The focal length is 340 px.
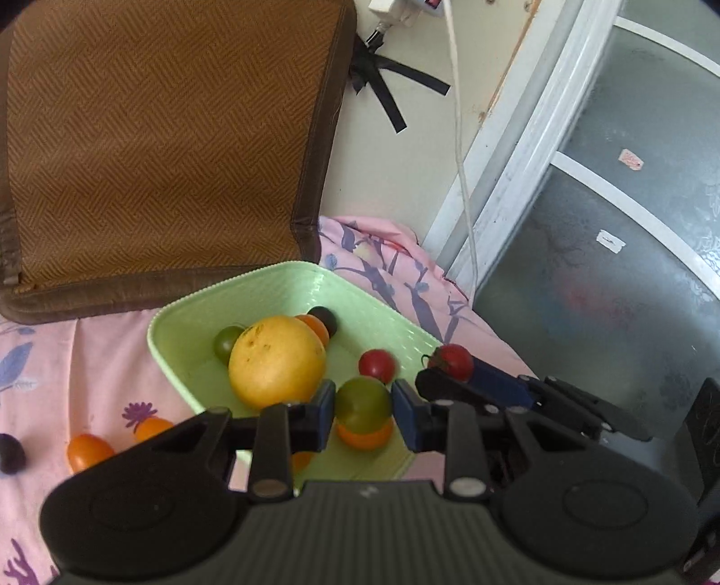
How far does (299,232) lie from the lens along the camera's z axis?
0.388 m

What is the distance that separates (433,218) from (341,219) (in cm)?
20.0

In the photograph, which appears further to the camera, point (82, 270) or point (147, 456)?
point (82, 270)

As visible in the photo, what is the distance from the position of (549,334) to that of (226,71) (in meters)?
0.521

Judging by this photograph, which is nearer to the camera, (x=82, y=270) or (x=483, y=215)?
(x=82, y=270)

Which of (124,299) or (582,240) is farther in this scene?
(582,240)

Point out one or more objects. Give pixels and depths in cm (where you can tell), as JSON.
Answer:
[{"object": "red cherry tomato", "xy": [455, 360], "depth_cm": 18.7}, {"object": "white cable", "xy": [459, 135]}, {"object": "green cherry tomato", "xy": [362, 401], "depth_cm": 13.9}, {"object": "brown woven cushion", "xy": [167, 135], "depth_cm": 23.5}, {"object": "pink floral cloth", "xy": [104, 360], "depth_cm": 18.9}, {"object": "light green basket", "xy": [266, 281], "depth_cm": 26.5}]

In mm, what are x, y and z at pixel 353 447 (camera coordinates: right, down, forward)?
(-10, 86, 198)

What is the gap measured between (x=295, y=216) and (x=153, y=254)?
0.169 m

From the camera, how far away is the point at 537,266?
0.453 meters

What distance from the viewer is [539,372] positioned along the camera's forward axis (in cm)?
46.8

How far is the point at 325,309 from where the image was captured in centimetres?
28.1

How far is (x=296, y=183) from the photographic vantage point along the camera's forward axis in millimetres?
347

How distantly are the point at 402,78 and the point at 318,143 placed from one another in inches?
5.75

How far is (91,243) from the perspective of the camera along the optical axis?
0.244 m

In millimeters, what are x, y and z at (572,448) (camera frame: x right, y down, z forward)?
(56, 38, 74)

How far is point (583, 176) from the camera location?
0.371m

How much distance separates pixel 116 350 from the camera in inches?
7.90
